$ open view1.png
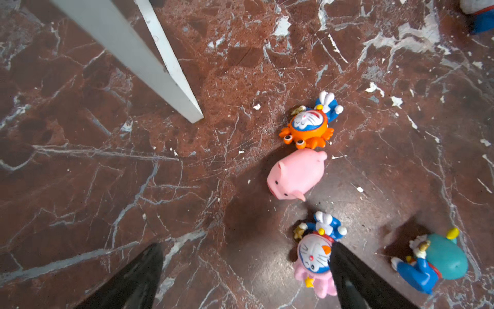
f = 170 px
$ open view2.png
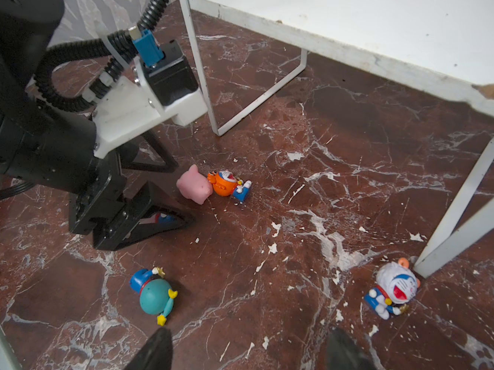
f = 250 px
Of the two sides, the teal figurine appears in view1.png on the right.
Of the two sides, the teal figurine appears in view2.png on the left.
